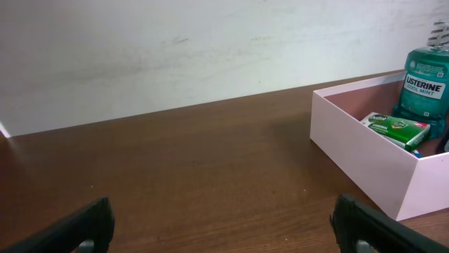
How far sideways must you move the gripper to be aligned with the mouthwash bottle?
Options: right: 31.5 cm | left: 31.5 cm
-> right: 31.5 cm
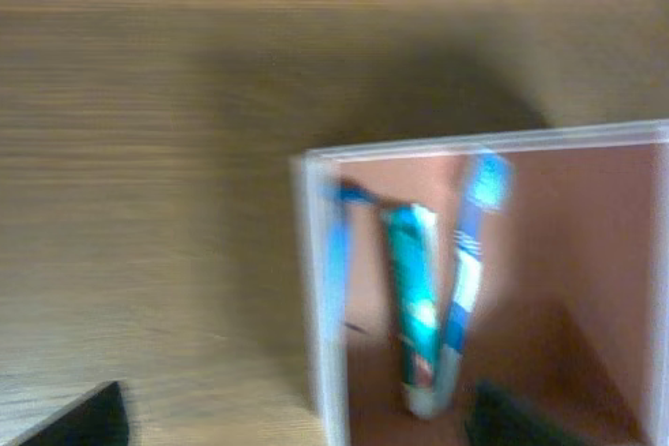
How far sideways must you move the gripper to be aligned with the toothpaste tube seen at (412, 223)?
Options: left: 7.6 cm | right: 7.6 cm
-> right: 7.6 cm
